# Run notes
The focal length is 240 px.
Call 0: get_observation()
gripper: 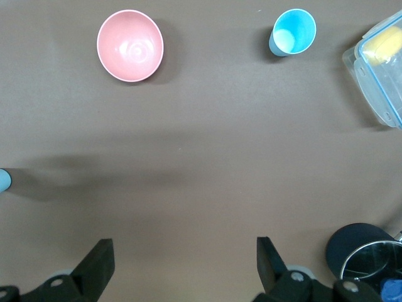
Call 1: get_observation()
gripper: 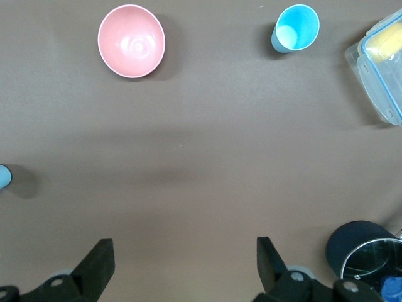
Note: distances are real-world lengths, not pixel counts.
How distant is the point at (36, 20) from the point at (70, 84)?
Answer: Around 14.6 cm.
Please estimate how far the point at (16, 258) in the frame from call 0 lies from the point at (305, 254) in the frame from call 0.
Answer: Estimated: 75.9 cm.
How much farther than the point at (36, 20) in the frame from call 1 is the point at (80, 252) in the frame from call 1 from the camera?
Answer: That's about 11.5 cm.
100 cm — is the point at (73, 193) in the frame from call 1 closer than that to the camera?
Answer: yep
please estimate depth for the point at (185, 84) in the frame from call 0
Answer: 53.7 cm from the camera.
